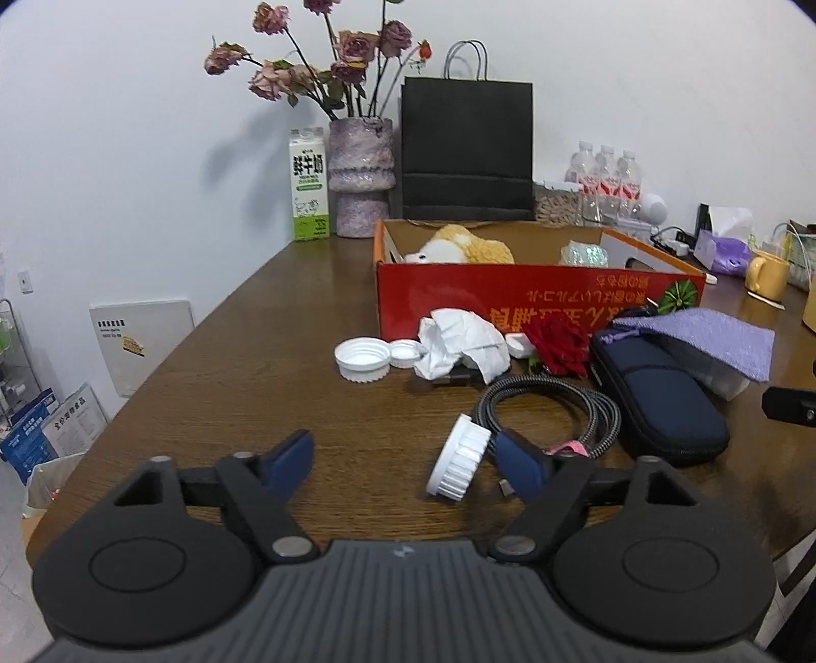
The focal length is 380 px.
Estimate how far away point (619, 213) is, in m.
0.734
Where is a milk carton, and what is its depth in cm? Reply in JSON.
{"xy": [309, 184], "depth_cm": 69.0}
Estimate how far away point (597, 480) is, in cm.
8.7
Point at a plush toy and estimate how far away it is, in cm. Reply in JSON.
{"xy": [464, 245], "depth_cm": 41.2}
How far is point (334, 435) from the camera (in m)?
0.220
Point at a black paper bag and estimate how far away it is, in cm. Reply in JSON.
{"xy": [467, 148], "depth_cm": 64.9}
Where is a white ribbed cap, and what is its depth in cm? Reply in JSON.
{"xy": [459, 462], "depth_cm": 15.9}
